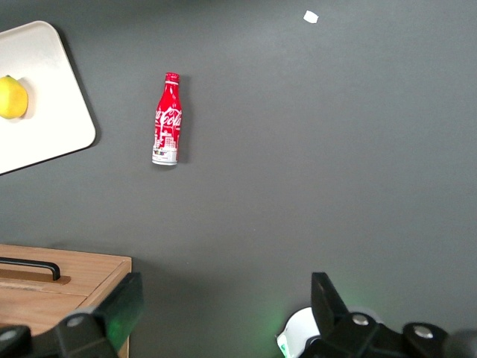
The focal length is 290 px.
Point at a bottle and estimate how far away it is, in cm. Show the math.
Position in the image: (168, 111)
Endpoints: (164, 164), (172, 72)
Size in the image = sqrt((172 - 164)^2 + (164 - 72)^2) = 92 px
Physical size ≈ 18.5 cm
Depth = focal length * physical size / size in the image = 290 * 18.5 / 92 = 58.3 cm
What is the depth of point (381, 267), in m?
0.684
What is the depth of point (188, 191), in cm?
65.0
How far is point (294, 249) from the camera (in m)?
0.676
